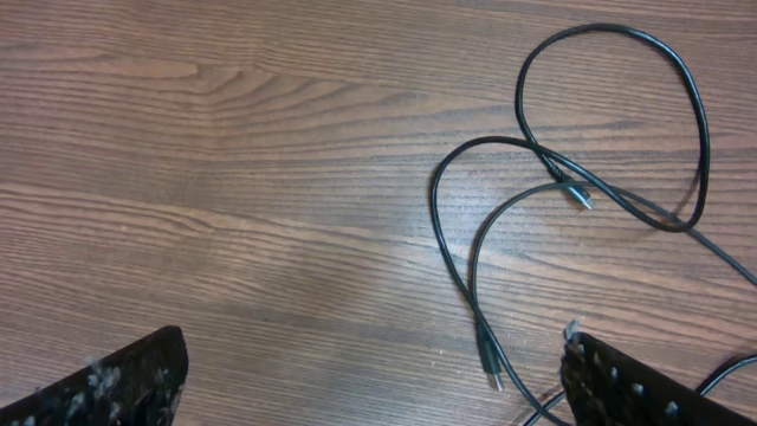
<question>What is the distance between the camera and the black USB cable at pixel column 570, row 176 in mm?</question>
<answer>310</answer>
